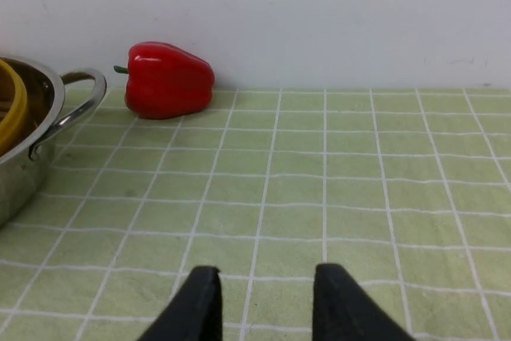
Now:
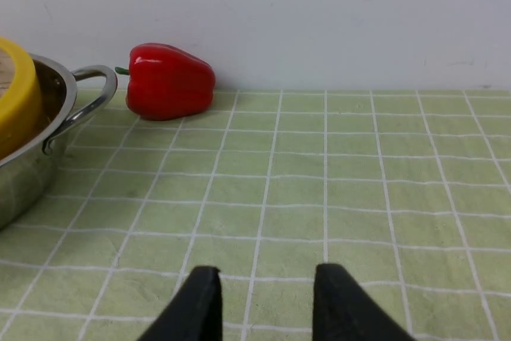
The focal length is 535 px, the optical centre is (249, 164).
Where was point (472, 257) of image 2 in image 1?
[472, 256]
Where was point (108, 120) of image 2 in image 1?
[106, 119]
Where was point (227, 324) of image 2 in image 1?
[226, 324]
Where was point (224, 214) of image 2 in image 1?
[223, 213]
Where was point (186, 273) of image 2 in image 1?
[184, 273]
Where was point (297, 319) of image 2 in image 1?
[296, 319]
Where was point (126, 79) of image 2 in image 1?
[125, 77]
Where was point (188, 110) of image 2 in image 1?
[187, 109]
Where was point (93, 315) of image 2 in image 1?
[91, 315]
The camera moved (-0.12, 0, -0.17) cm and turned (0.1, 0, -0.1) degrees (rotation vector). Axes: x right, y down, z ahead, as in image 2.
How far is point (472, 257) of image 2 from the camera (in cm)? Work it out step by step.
Match in image 1: (472, 256)
Lens distortion: small
Corrected for the turn = (472, 256) rotated by (-0.1, 0, 0.1) degrees = (472, 257)
Parallax in x = 472 − 472 = 0 px, too small to triangulate
Depth by eye ≈ 34.7 cm
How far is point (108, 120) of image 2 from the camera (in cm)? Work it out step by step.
Match in image 1: (106, 119)
Lens distortion: small
Corrected for the turn = (106, 119) rotated by (-0.1, 0, 0.1) degrees = (106, 120)
Parallax in x = 106 − 108 = -2 px, too small to triangulate
Depth by eye ≈ 55.4 cm
